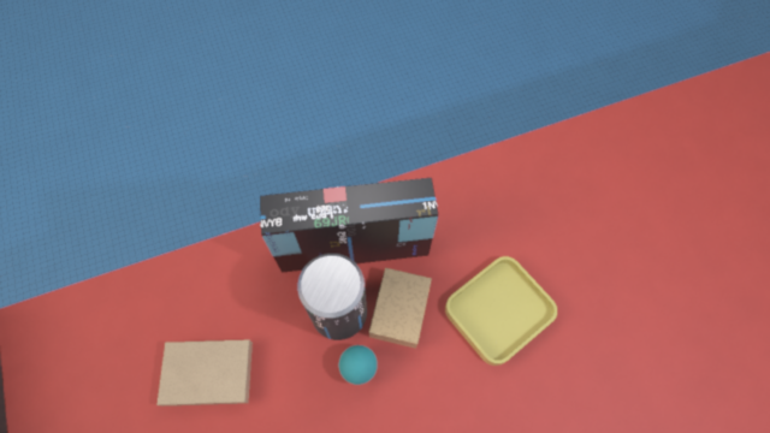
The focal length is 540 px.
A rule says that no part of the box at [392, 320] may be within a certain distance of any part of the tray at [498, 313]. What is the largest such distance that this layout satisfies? About 1 in.
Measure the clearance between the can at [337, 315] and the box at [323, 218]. About 1 in.
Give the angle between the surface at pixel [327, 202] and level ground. About 0°.
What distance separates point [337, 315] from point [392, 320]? About 4 in.
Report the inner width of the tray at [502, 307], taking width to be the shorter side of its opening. About 4 in.
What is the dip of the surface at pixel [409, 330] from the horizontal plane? About 0°.
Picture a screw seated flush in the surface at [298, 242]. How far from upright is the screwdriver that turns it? About 90°.
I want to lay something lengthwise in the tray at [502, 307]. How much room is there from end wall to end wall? About 4 in.
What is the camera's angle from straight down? About 24°.
